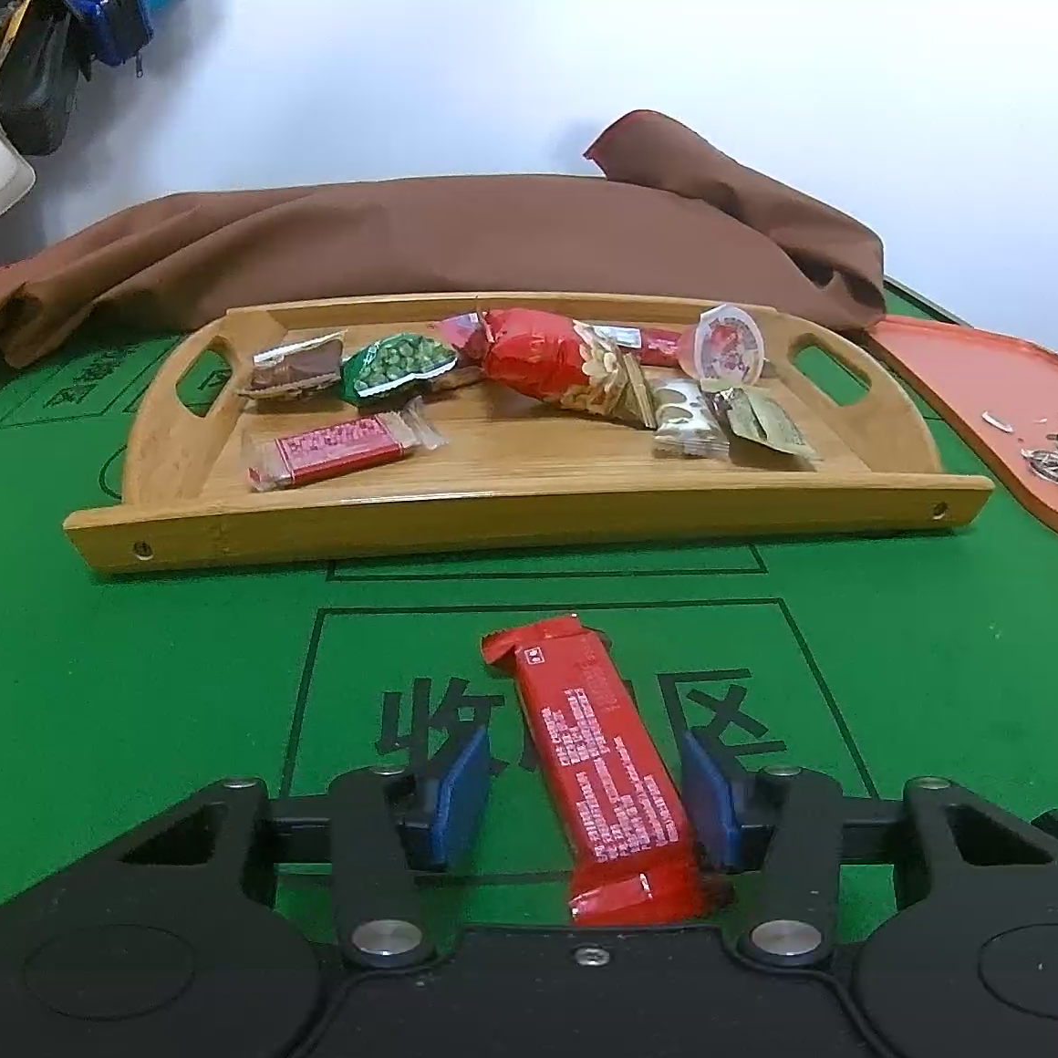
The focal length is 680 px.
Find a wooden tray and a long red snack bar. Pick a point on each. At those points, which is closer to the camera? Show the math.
Wooden tray: at (181, 454), depth ~ 23.8 cm
Long red snack bar: at (627, 829), depth ~ 13.5 cm
Compare the depths: 13.5 < 23.8
Closer to the camera: long red snack bar
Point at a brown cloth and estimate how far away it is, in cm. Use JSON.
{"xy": [683, 220], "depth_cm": 53.4}
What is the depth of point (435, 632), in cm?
20.7
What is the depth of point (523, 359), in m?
0.281
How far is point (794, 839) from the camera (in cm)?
8.2
